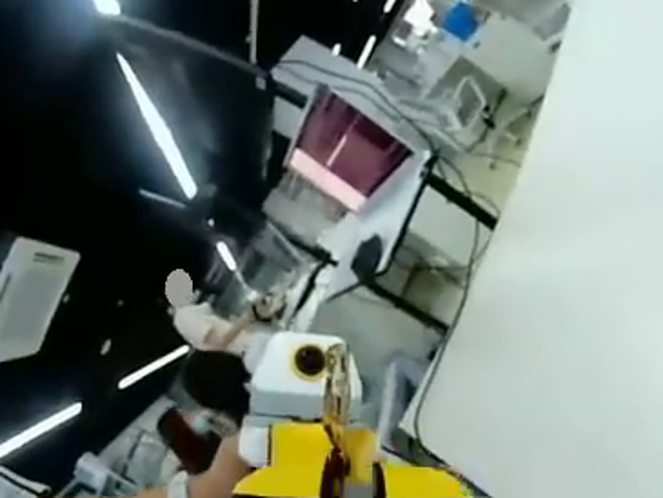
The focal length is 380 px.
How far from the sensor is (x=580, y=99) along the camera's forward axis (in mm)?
491

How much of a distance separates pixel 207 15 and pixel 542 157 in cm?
320.5

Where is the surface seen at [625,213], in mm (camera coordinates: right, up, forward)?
(285, 42, 294)

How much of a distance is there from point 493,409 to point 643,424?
175 mm

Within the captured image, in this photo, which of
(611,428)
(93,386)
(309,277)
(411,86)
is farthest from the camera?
(93,386)

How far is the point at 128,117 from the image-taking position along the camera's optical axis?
2551 millimetres

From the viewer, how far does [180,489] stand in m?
0.26

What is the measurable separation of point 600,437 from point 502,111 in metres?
3.01

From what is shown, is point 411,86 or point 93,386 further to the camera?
point 93,386

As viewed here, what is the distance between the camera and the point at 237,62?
50.6cm

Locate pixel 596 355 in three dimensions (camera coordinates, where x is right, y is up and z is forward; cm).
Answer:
(21.4, -8.1, 24.7)

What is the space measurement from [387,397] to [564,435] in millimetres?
797

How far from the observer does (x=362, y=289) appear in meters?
1.84

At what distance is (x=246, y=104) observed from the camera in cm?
62.3

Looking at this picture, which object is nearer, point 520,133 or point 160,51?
point 160,51

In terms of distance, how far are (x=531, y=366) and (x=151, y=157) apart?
3507mm

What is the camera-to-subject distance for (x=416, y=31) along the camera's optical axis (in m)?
4.75

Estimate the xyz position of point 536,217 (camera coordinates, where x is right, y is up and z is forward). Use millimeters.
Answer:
(273, 47, 462)

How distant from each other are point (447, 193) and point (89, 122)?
2.49 meters

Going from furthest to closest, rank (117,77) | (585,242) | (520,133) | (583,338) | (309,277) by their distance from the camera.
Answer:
(520,133) → (117,77) → (309,277) → (585,242) → (583,338)

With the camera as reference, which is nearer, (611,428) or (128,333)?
(611,428)

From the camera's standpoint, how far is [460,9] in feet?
7.64

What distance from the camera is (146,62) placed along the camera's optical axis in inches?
23.64
